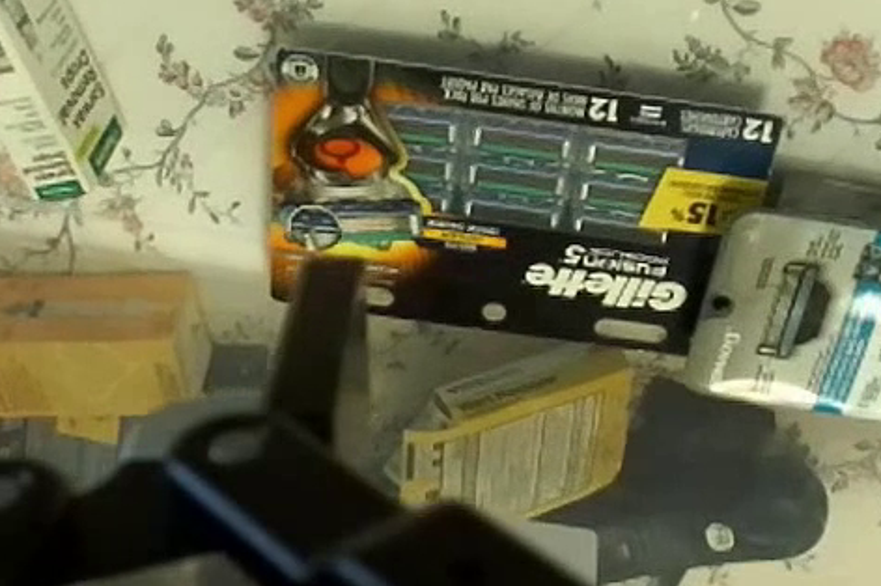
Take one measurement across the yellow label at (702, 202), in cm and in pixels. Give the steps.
True span ~ 4.0 cm
Edge pixels: (652, 197), (753, 208)
Span in the image = sqrt((753 - 652)**2 + (208 - 197)**2) = 102 px
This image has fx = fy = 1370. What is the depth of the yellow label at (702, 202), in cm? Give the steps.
Depth = focal length * true span / span in the image = 1370 * 4.0 / 102 = 53.7 cm
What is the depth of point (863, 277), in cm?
54.1
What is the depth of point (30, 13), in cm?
51.1
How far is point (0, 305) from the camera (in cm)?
59.4
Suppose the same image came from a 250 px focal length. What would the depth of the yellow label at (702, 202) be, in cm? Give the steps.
Depth = focal length * true span / span in the image = 250 * 4.0 / 102 = 9.8 cm
